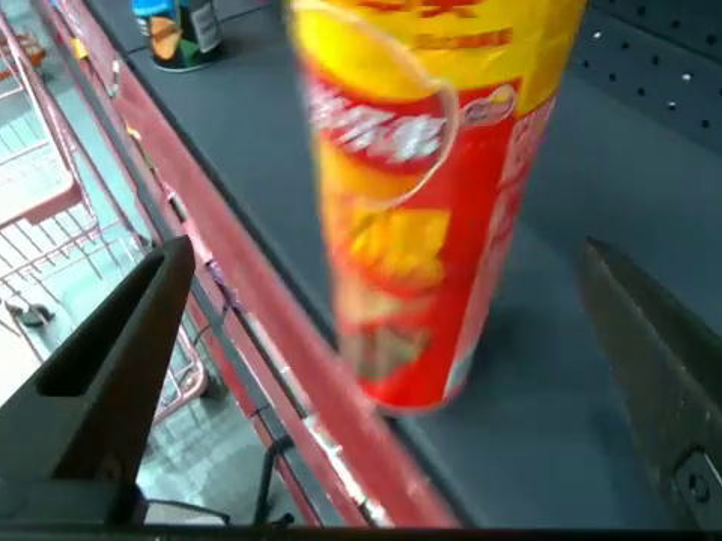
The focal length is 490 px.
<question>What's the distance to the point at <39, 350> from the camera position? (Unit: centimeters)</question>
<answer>That's 125.3 cm.</answer>
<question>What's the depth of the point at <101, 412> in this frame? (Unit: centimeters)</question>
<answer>The depth is 7.6 cm.</answer>
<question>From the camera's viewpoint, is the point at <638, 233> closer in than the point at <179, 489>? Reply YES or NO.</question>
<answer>YES</answer>
